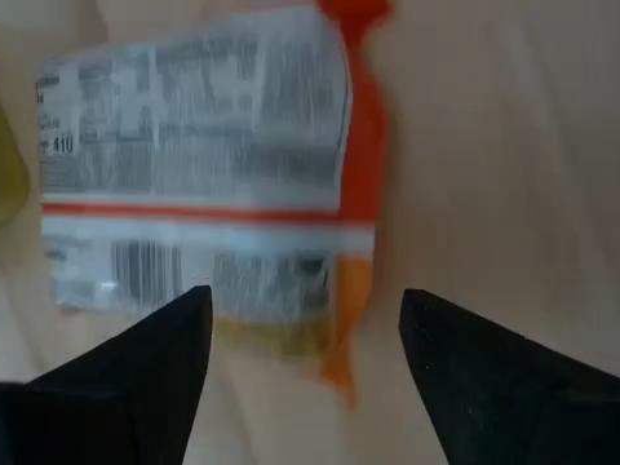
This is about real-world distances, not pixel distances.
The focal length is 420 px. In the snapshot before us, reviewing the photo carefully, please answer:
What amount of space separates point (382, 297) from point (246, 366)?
2.52 inches

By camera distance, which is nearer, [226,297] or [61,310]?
[226,297]

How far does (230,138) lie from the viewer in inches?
5.75

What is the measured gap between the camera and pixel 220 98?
0.146 m

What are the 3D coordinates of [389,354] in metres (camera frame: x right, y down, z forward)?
(0.027, 0.042, 0.146)

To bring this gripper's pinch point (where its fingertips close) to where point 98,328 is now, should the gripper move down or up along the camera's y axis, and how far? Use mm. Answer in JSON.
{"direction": "down", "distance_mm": 27}

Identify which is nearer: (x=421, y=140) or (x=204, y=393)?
(x=421, y=140)

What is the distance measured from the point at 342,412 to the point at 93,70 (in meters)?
0.166

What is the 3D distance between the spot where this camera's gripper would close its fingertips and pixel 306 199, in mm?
46

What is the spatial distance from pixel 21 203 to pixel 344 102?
0.573 ft

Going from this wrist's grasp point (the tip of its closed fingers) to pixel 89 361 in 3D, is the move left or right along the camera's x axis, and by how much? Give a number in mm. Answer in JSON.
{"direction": "left", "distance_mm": 35}

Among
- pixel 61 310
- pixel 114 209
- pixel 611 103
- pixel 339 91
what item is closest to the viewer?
pixel 611 103

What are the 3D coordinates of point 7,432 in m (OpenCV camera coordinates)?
(-0.025, 0.016, 0.032)

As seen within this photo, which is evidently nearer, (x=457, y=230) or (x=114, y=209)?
(x=457, y=230)

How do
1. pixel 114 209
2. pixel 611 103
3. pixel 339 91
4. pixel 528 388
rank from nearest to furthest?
pixel 528 388, pixel 611 103, pixel 339 91, pixel 114 209

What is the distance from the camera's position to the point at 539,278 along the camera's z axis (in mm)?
127

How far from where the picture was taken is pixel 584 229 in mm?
122

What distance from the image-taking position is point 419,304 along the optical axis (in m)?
0.096

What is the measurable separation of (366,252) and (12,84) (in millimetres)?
190

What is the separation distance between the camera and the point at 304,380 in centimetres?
15.8

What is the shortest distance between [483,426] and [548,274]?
6.7cm

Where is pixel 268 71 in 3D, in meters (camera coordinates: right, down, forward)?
(-0.014, -0.054, 0.139)

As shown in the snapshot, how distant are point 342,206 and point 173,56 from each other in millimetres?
83

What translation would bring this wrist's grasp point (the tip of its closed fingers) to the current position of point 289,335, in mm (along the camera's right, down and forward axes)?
(-8, 17, 42)

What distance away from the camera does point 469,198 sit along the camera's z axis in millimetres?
130

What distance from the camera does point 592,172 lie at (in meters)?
0.119

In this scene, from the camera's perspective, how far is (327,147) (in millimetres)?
140
